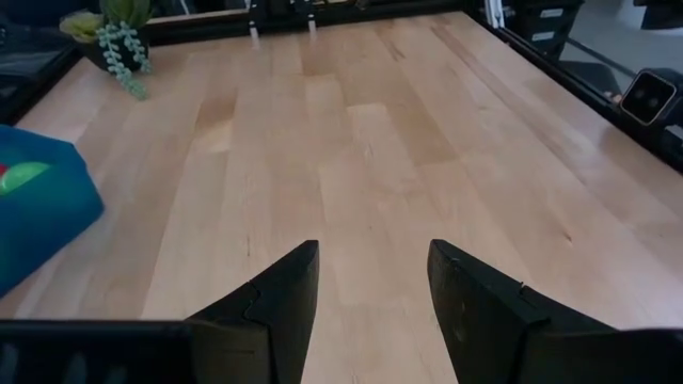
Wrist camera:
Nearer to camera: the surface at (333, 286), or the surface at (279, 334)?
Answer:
The surface at (279, 334) is nearer.
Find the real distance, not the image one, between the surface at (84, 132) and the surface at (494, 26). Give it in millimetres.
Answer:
The distance is about 637 mm.
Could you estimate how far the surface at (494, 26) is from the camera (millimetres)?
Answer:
It's about 587 mm away.
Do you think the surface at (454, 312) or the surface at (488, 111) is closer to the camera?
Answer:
The nearer one is the surface at (454, 312).
